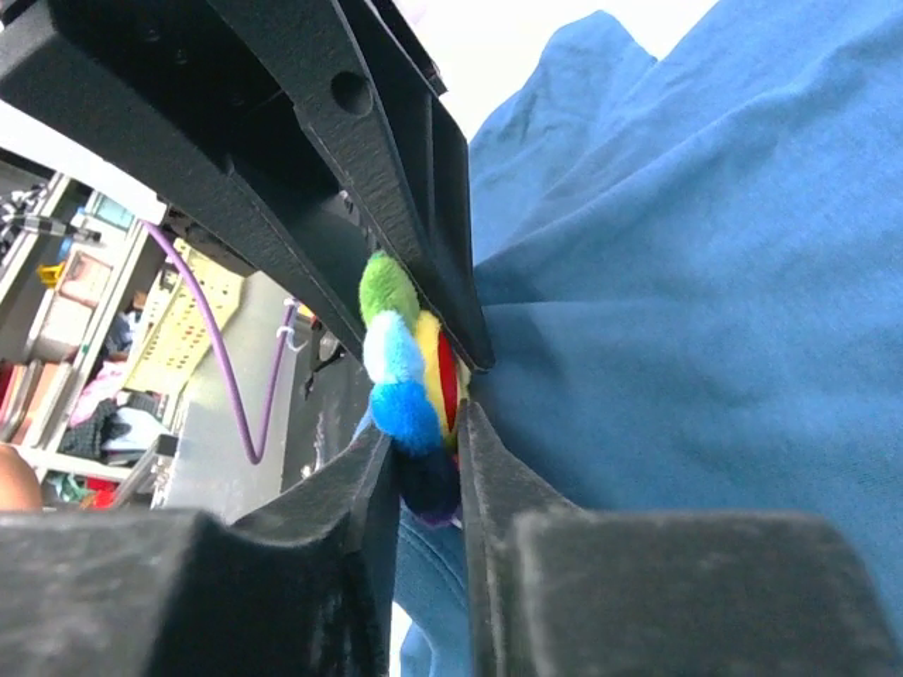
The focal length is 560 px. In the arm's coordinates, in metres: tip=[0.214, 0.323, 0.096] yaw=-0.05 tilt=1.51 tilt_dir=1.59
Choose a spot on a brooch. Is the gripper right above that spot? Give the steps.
Brooch: at (402, 373)
Going straight down, the gripper lands at: (603, 478)
Gap right in the image ≈ 0.017 m (measured parallel to the ground, though from here the point appears left of the landing spot)
Gap up in the image ≈ -0.004 m
Image right, in the arm's axes = (cos(yaw), sin(yaw)) = (cos(-0.05), sin(-0.05)) = (0.999, -0.050)
Image up, in the arm's axes = (-sin(yaw), cos(yaw)) = (0.050, 0.999)
Move = gap right × image right + gap up × image up = 0.017 × (0.999, -0.050) + (-0.004) × (0.050, 0.999) = (0.017, -0.005) m
New position = tip + move = (0.214, 0.323) + (0.017, -0.005) = (0.231, 0.318) m
Distance to move = √(0.017² + (-0.005)²) = 0.018 m
Lined up (within 0.02 m)? 0.018 < 0.02, so yes
